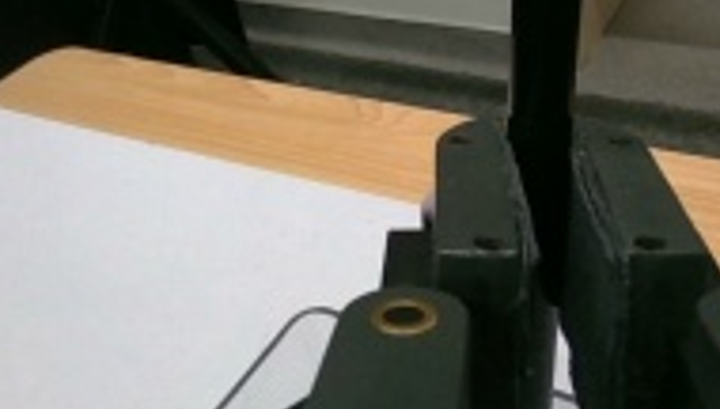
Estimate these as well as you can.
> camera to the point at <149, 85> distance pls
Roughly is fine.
about 56 centimeters
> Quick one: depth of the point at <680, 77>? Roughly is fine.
about 145 centimeters
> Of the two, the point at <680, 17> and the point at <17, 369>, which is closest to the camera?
the point at <17, 369>
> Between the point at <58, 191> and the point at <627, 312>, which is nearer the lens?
the point at <627, 312>
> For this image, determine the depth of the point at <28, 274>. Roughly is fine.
about 41 centimeters
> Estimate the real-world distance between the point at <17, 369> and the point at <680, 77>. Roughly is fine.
about 134 centimeters
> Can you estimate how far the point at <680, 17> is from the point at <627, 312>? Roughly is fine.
about 170 centimeters
